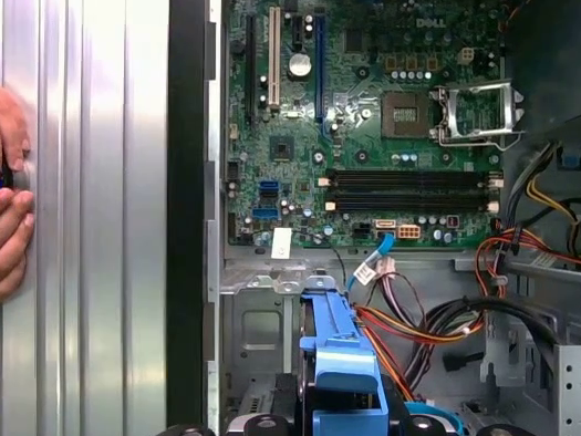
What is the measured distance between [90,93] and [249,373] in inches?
11.73

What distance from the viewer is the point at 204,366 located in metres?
0.235

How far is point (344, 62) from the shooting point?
39.0 cm

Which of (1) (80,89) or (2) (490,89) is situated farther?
(1) (80,89)

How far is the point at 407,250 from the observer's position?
15.52 inches

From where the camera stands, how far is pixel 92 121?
1.356 feet

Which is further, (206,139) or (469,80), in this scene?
(469,80)

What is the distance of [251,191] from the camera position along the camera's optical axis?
0.389 meters

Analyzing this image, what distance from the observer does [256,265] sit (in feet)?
1.265

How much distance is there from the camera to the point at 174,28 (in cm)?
23.6

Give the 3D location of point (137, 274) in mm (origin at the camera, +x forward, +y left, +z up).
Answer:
(410, 141, -53)

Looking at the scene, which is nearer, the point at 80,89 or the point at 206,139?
the point at 206,139

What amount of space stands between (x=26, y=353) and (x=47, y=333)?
0.087 feet

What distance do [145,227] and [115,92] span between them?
0.128 metres

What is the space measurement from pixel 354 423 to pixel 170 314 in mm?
141

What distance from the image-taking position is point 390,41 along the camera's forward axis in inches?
15.31

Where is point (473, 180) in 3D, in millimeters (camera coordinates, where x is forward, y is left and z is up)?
(378, -161, 33)
